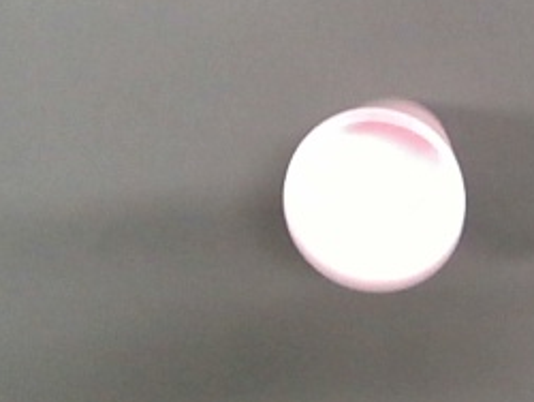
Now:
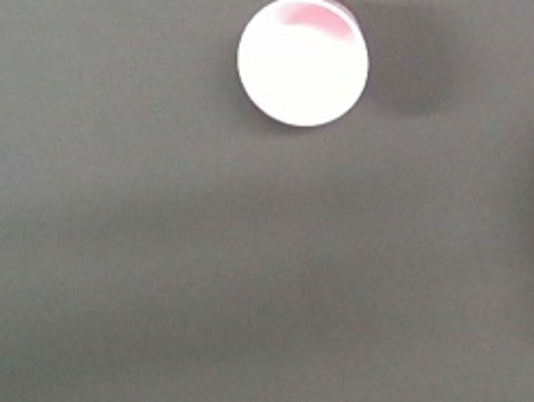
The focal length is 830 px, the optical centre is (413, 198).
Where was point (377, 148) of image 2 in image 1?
[463, 296]
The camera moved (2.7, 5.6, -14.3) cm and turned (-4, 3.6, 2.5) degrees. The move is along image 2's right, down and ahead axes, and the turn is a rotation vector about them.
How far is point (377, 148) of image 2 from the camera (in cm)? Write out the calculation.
In image 1: (463, 296)
Lens distortion: small
Without the rotation = (463, 296) rotated by (4, -3.6, -2.5) degrees = (414, 236)
Parallax in y = 236 - 148 = 88 px
Pixels from centre = 236 - 198 = 38 px
Depth = (focal length × move down - pixels from centre × move ahead) / parallax = (830 × 5.6 - 38 × (-14.3)) / 88 = (4648 - (-543.4)) / 88 = 5191.4 / 88 = 59.0 cm
